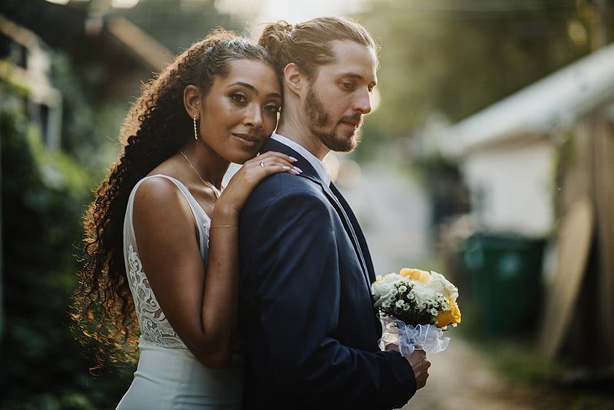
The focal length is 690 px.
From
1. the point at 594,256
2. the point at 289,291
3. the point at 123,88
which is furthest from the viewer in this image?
the point at 123,88

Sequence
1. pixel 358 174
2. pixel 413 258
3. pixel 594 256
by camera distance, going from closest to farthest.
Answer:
pixel 594 256, pixel 413 258, pixel 358 174

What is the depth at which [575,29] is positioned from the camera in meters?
11.4

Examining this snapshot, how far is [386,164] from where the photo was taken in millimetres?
63031

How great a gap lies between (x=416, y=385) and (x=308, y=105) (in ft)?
3.55

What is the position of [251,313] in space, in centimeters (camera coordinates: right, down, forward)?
(-19, 38, 242)

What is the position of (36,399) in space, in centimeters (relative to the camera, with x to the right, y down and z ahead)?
(-219, 157, 556)

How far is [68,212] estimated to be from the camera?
28.4ft

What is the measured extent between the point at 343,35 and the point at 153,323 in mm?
1329

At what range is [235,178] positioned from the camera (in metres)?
2.47

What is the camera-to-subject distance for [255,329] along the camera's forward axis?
7.92ft

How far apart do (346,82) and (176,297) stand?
3.28ft

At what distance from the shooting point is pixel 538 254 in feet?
31.5

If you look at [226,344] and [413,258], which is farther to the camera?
[413,258]

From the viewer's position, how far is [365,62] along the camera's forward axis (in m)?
2.55

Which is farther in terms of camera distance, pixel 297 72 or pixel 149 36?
pixel 149 36

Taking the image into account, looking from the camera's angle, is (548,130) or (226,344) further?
(548,130)

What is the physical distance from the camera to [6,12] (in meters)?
6.95

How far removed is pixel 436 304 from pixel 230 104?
1090 mm

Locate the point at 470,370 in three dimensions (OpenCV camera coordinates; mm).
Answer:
(1987, 2014, 8359)

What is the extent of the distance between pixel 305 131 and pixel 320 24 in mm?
405

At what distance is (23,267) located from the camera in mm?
7762

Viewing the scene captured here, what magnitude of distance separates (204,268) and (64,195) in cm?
669
